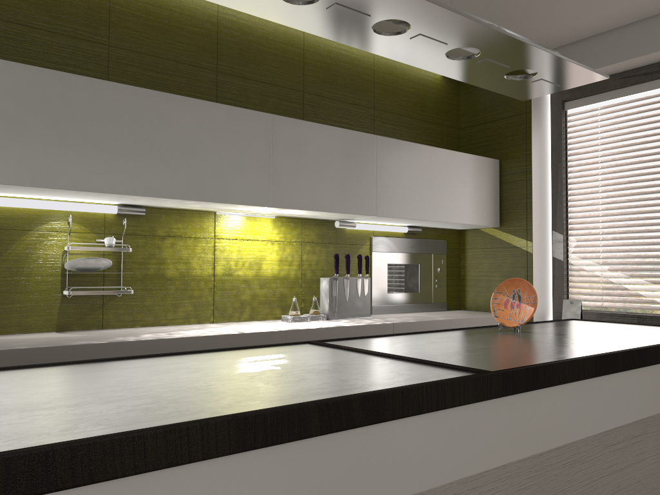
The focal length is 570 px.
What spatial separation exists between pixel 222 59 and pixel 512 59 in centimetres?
160

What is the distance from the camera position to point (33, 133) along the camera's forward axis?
79.4 inches

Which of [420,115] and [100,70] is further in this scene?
[420,115]

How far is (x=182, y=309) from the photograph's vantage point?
2.68 metres

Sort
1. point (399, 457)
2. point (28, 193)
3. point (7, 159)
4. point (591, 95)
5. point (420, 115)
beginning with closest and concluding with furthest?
1. point (399, 457)
2. point (7, 159)
3. point (28, 193)
4. point (591, 95)
5. point (420, 115)

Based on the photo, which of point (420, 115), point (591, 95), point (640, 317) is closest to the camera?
point (640, 317)

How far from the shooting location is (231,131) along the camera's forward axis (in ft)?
8.18

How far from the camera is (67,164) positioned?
208 cm

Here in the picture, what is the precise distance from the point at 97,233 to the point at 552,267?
8.59 feet

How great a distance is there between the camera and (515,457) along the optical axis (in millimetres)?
1225

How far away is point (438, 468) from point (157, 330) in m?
1.64

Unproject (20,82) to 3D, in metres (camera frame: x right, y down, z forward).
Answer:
(-1.08, -0.58, 2.00)

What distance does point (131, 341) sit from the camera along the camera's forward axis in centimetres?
208

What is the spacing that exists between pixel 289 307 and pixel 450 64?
166 cm

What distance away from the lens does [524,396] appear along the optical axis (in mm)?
1250

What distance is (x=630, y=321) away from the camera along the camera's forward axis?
315 centimetres

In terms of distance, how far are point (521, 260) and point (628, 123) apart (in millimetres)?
9881

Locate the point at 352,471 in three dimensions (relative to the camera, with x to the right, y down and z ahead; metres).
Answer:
(0.04, 0.37, 0.95)

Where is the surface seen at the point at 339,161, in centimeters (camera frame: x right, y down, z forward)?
(5, -43, 286)

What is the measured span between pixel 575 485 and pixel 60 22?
2.59 meters

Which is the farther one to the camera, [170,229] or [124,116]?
[170,229]

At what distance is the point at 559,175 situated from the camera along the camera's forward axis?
3.52 metres

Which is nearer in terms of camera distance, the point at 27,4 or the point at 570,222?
the point at 27,4
